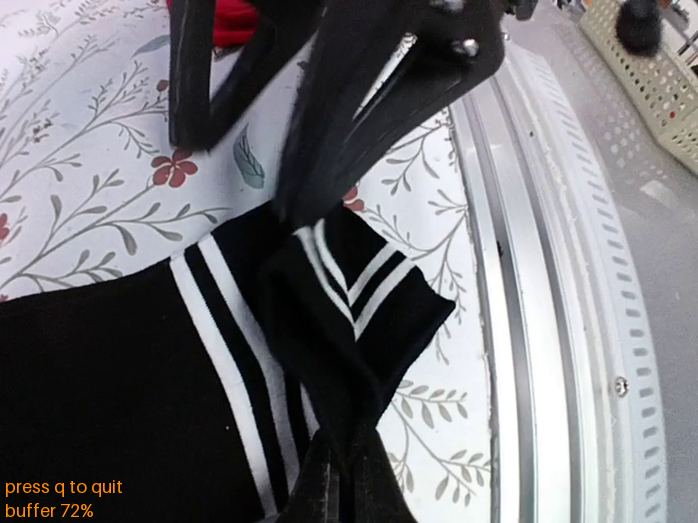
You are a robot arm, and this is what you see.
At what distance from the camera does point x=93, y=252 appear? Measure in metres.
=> The depth at point x=93, y=252 is 0.101 metres.
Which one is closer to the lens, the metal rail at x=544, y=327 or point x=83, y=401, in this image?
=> Checking the metal rail at x=544, y=327 against point x=83, y=401, the one with less depth is point x=83, y=401.
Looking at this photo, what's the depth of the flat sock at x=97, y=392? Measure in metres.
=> The z-distance from the camera to the flat sock at x=97, y=392 is 0.075 metres.
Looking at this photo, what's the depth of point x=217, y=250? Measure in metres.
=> In this image, the depth of point x=217, y=250 is roughly 0.104 metres.
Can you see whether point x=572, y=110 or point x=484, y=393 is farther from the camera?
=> Of point x=572, y=110 and point x=484, y=393, the one sitting further away is point x=572, y=110.
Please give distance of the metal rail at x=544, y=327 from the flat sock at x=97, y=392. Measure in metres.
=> The Euclidean distance from the metal rail at x=544, y=327 to the flat sock at x=97, y=392 measures 0.162 metres.
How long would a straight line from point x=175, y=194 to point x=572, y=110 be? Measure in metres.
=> Measured point to point, point x=175, y=194 and point x=572, y=110 are 0.287 metres apart.
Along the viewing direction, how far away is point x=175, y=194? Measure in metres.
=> Point x=175, y=194 has a depth from the camera of 0.118 metres.
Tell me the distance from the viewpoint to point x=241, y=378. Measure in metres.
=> The range from the camera to point x=241, y=378 is 0.091 metres.
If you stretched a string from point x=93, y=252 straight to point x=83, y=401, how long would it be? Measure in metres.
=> Measured in 3D, the distance from point x=93, y=252 to point x=83, y=401 is 0.050 metres.
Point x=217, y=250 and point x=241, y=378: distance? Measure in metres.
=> Point x=241, y=378 lies at a distance from point x=217, y=250 of about 0.038 metres.
